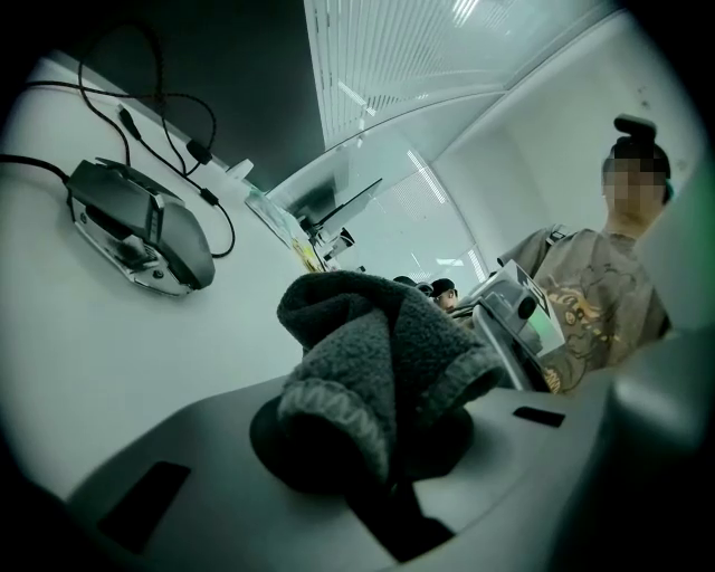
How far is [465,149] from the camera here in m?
1.23

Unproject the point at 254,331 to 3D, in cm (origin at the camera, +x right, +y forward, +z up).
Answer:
(-9.3, 13.7, -4.4)

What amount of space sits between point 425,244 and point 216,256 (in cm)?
207.3

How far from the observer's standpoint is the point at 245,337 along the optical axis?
12.2 centimetres

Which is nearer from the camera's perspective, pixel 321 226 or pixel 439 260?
pixel 321 226

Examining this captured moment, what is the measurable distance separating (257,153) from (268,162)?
57 millimetres

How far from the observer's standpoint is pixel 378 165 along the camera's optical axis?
935 mm

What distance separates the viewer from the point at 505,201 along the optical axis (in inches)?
49.32

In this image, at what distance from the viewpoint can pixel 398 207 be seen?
1801 millimetres

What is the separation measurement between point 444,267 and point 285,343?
7.240ft

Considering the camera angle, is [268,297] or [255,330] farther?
[268,297]

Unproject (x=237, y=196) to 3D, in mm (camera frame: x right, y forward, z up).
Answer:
(-240, 276, 177)

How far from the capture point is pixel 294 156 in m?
0.39

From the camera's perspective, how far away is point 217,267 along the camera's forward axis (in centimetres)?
13.5

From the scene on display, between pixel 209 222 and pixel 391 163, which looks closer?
pixel 209 222

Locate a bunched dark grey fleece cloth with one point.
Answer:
[380, 348]

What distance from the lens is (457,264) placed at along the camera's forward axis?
200.6 cm

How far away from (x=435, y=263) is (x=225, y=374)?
219.5cm
